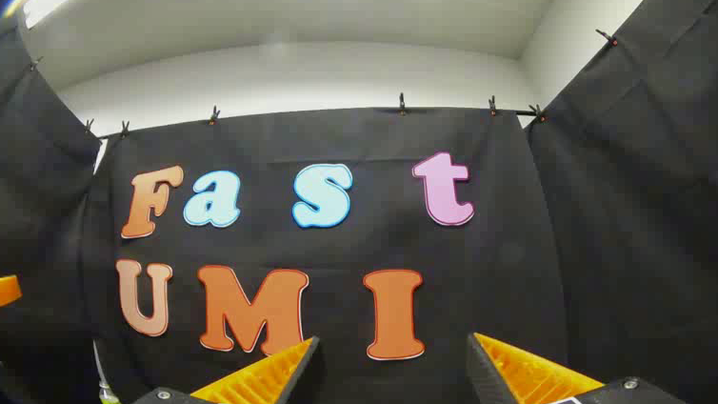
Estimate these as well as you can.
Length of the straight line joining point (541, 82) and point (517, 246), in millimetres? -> About 1718 mm apart.
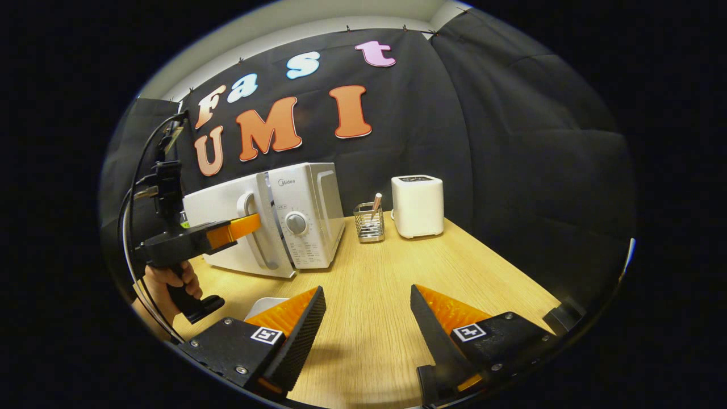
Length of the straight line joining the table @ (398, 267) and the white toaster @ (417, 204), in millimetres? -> About 186 mm apart.
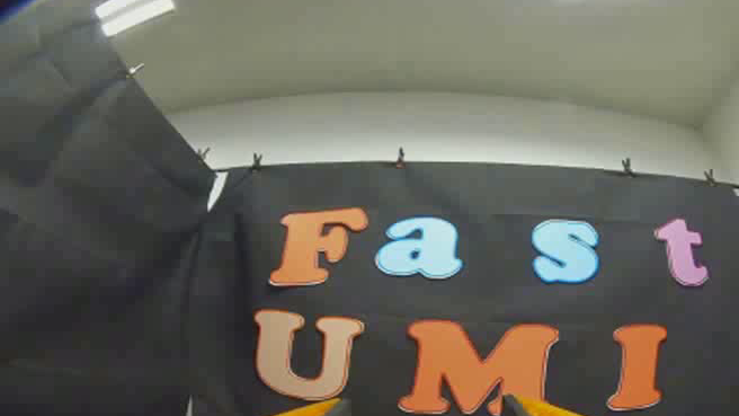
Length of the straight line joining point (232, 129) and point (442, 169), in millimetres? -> About 1248 mm apart.
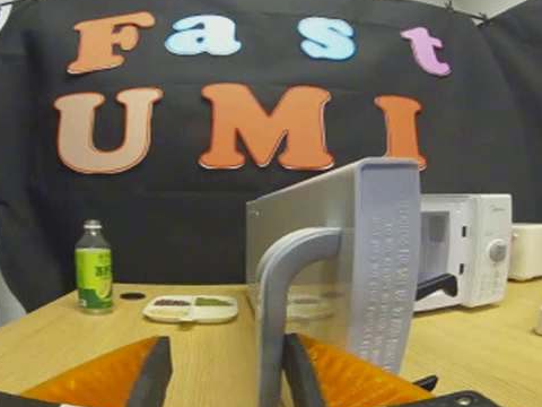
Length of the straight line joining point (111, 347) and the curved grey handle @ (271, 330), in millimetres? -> About 379 mm apart.
